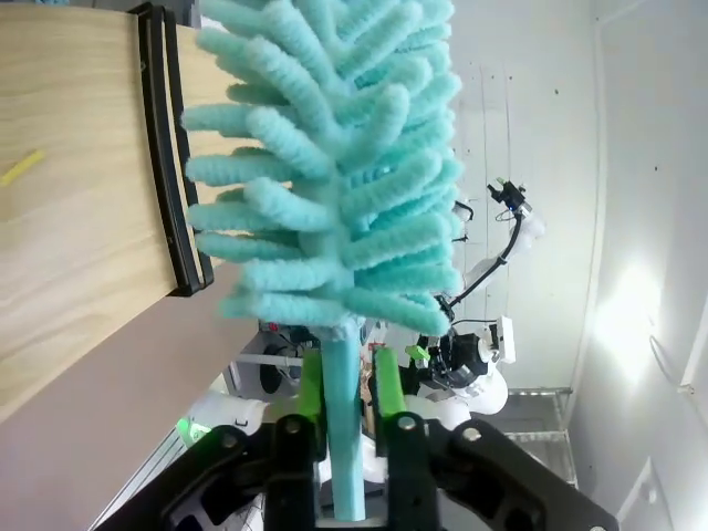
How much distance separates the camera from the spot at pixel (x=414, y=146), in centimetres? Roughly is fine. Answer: 11 cm
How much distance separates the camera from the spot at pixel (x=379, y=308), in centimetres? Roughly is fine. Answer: 11 cm
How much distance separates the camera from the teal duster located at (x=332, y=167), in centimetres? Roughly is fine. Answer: 10 cm
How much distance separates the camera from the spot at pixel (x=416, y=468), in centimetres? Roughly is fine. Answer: 9 cm
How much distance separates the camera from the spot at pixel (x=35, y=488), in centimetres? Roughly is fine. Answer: 43 cm
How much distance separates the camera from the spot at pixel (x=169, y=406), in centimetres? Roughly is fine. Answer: 81 cm
